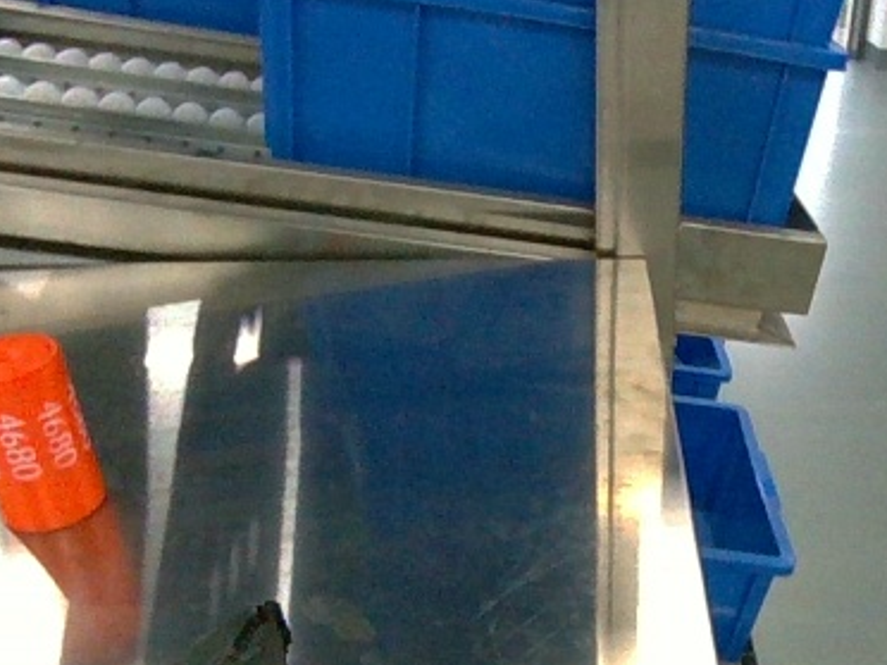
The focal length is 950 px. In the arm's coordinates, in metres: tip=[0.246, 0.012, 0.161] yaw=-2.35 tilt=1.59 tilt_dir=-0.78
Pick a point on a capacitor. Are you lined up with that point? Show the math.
Capacitor: at (27, 430)
Going straight down, the gripper lands: below the picture
Error right in the picture ≈ -0.260 m
Error up in the picture ≈ 0.286 m
Picture right, in the arm's axes = (cos(yaw), sin(yaw)) = (cos(-2.35), sin(-2.35)) = (-0.703, -0.711)
Picture up, in the arm's axes = (-sin(yaw), cos(yaw)) = (0.711, -0.703)
Move = error right · picture right + error up · picture up = -0.260 · (-0.703, -0.711) + 0.286 · (0.711, -0.703) = (0.386, -0.016) m
Goal = tip + move = (0.246, 0.012) + (0.386, -0.016) = (0.632, -0.004) m
Distance to move = √(0.386² + (-0.016)²) = 0.386 m
Lined up (within 0.02 m)? 0.386 ≥ 0.02, so no
